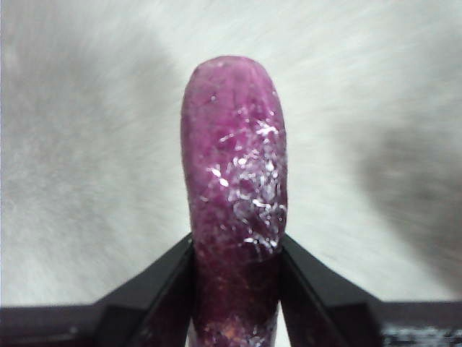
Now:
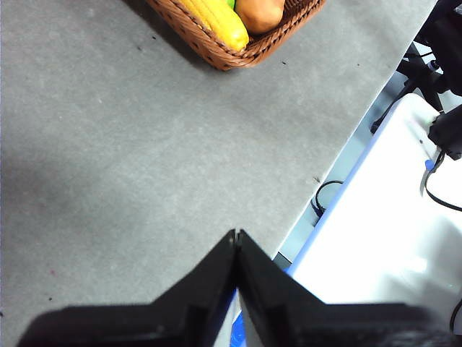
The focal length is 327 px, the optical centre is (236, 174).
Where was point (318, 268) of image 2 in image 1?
out of view
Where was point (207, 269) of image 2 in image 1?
on the gripper
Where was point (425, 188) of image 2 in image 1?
out of view
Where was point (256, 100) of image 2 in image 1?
out of view
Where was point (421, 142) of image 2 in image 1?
out of view
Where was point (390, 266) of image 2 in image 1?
out of view
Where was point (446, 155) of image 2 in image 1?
out of view
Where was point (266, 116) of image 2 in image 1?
out of view
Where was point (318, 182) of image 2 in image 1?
out of view
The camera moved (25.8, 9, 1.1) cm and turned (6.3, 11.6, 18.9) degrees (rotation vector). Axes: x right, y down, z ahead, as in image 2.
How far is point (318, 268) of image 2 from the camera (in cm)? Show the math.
Match in image 1: out of view, so can't triangulate
Estimated depth ≈ 34.4 cm
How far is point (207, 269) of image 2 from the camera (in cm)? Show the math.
Match in image 1: it moves with the camera, so can't triangulate
Estimated depth ≈ 9.5 cm
